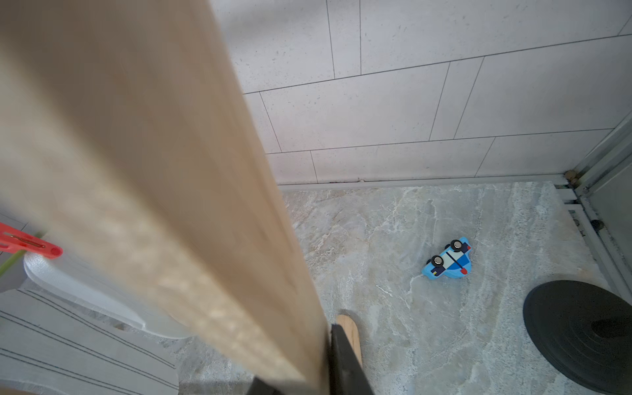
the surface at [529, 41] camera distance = 26.9 centimeters
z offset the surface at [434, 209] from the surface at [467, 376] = 12.3 centimeters
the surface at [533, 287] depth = 30.6 centimeters
